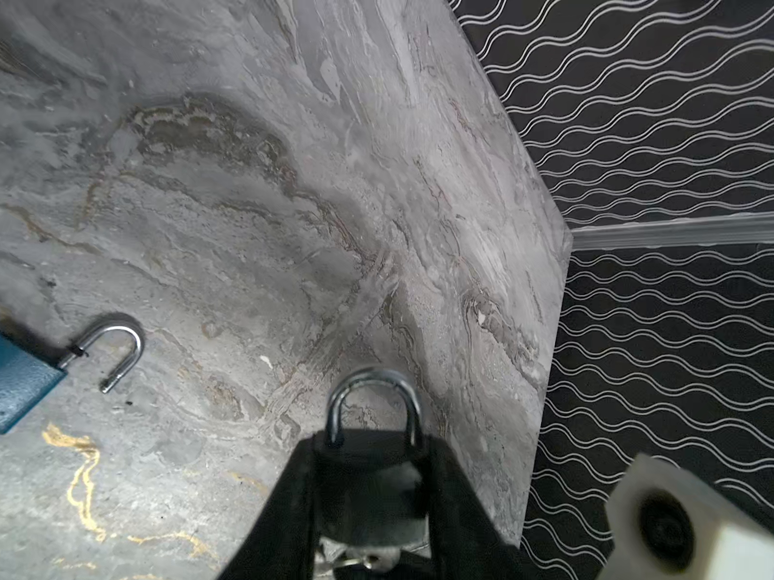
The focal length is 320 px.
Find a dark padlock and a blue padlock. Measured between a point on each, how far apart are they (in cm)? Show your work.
Dark padlock: pixel (371, 494), depth: about 8.1 cm
Blue padlock: pixel (1, 379), depth: about 16.0 cm
Gap across the image: about 18.4 cm
Depth gap = 16.0 - 8.1 = 7.9 cm
Total distance = sqrt(gap across the image^2 + depth gap^2) = sqrt(18.4^2 + 7.9^2) = 20.0 cm
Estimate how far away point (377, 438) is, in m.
0.09
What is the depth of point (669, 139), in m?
0.52
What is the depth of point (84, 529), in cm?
19.1
